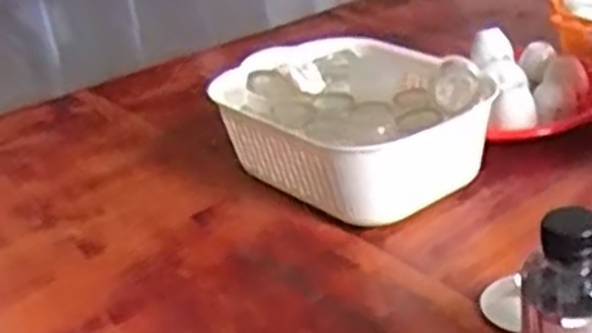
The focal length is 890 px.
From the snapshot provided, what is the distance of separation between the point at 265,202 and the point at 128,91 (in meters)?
0.42

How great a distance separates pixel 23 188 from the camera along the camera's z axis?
3.305 feet

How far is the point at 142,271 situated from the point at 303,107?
0.25 m

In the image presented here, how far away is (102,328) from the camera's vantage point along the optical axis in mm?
768

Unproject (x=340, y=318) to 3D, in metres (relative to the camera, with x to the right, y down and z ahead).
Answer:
(0.036, 0.126, 0.735)

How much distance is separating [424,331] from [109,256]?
32.8cm

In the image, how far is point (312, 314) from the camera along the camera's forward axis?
74.4 cm

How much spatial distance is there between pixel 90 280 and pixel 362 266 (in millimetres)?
250

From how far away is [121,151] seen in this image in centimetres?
108.3

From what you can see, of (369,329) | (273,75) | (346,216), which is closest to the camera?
(369,329)

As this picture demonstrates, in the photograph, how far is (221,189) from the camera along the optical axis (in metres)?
0.95

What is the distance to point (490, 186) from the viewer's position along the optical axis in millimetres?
911

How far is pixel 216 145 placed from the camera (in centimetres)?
103.4

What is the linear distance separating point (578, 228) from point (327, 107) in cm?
51.8

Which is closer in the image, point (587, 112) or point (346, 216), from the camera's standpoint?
point (346, 216)

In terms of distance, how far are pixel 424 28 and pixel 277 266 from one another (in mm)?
738

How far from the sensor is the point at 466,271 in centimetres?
77.9

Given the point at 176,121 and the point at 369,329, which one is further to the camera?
the point at 176,121

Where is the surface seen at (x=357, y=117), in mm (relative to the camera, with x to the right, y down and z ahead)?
(64, -50, 925)

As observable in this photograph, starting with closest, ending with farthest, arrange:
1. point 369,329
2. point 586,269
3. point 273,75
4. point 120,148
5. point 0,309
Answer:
1. point 586,269
2. point 369,329
3. point 0,309
4. point 273,75
5. point 120,148

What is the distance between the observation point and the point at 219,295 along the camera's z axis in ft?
2.57

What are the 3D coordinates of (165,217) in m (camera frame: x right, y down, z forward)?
(-0.130, 0.052, 0.908)

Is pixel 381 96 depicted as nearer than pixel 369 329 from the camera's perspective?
No
